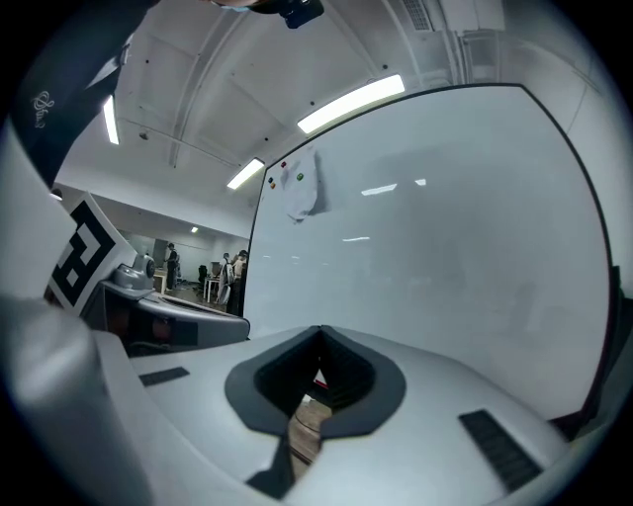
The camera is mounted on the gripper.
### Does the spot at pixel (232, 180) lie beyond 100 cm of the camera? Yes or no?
Yes.

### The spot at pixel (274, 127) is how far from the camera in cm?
Approximately 187.9 cm.

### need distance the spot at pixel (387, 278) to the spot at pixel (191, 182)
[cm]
Approximately 413.2 cm.

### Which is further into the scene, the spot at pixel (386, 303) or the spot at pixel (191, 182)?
The spot at pixel (191, 182).

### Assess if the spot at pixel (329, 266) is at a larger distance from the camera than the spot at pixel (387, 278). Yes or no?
Yes.

